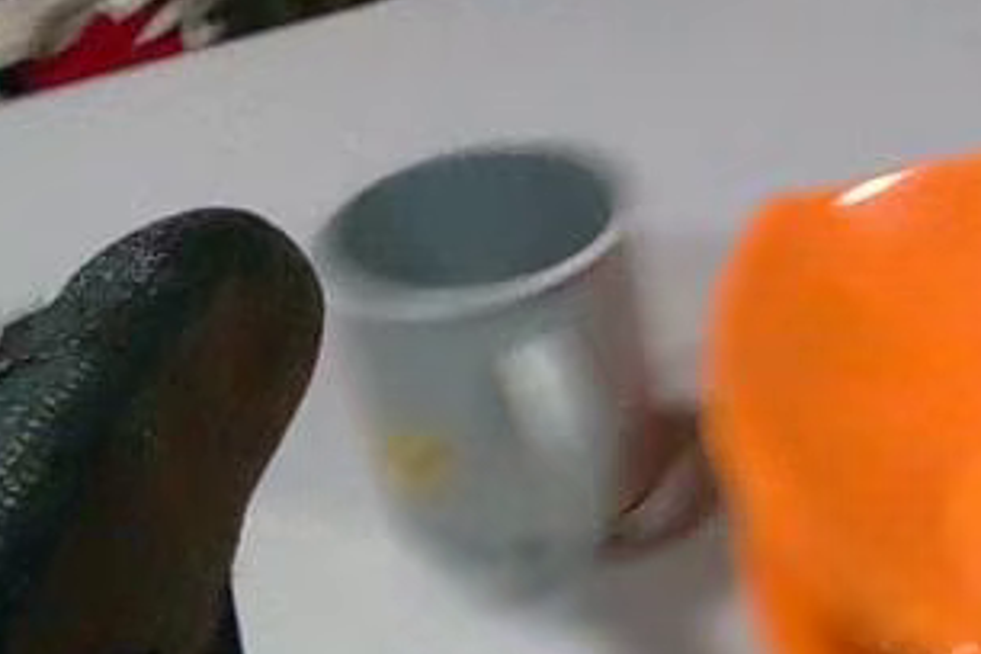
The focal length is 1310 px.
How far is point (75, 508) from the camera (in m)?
0.064
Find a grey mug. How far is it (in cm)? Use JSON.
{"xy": [482, 341], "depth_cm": 28.2}
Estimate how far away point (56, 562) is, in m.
0.062
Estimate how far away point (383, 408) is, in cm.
30.8
